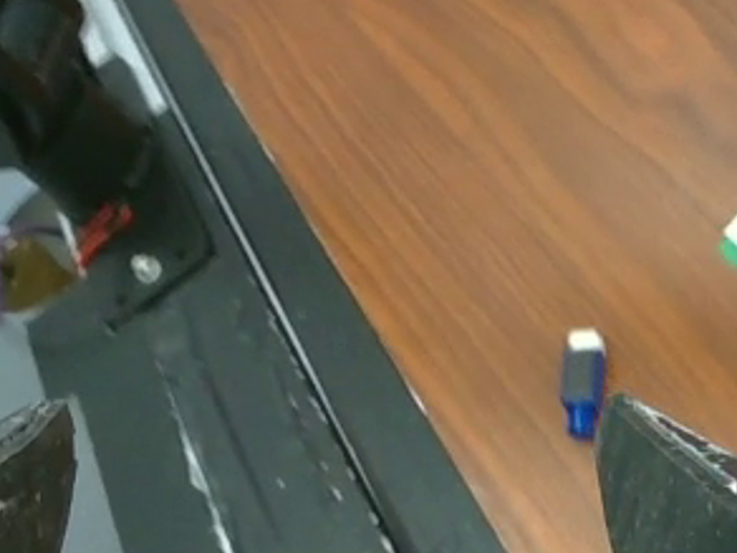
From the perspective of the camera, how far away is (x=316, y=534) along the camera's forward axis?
397mm

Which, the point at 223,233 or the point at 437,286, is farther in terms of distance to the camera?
the point at 223,233

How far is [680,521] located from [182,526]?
0.342 m

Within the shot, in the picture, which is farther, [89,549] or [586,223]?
[89,549]

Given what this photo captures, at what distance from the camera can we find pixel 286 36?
0.571m

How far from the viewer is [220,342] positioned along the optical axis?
472 millimetres

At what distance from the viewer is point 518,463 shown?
1.229ft

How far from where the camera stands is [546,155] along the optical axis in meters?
0.441

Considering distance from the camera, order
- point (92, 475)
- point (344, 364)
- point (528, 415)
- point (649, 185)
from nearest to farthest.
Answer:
1. point (528, 415)
2. point (649, 185)
3. point (344, 364)
4. point (92, 475)

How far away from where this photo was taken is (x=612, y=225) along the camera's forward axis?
40.8 cm

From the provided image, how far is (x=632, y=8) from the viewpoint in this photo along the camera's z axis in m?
0.460

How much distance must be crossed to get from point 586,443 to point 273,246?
0.640 feet

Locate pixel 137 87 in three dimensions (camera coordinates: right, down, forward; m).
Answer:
(-0.142, -0.116, 0.608)

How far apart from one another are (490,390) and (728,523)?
11.74 inches

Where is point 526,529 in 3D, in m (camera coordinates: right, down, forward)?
(0.057, 0.092, 0.361)

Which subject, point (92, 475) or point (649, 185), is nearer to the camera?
point (649, 185)

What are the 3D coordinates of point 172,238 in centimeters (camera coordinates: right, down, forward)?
(-10.2, -2.0, 51.6)

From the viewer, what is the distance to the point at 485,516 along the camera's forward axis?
0.371m

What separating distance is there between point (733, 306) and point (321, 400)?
0.174 meters

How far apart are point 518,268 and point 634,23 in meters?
0.130

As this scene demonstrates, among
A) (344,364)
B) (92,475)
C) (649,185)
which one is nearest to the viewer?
(649,185)

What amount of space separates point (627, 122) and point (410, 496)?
7.22 inches

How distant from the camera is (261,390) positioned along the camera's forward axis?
0.447 meters
